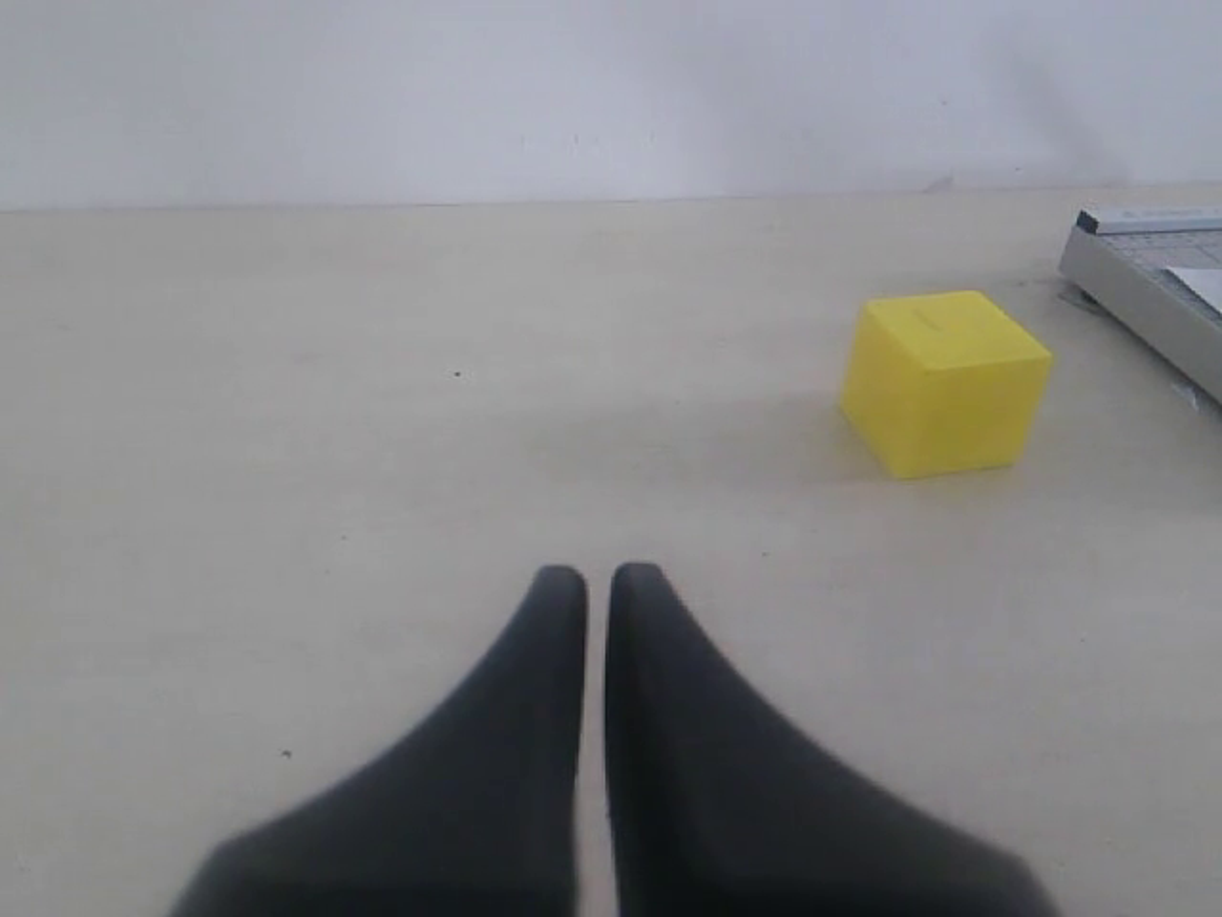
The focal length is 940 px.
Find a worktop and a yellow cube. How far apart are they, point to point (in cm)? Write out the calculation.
Worktop: at (289, 423), depth ≈ 44.4 cm
Yellow cube: at (946, 383), depth ≈ 39.7 cm
Gap across the image ≈ 29.3 cm
Depth gap = 44.4 − 39.7 = 4.7 cm
Straight-line distance = √(gap across the image² + depth gap²) = √(29.3² + 4.7²) = 29.7 cm
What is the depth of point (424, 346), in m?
0.507
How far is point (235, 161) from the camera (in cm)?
62.1
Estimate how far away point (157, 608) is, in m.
0.348
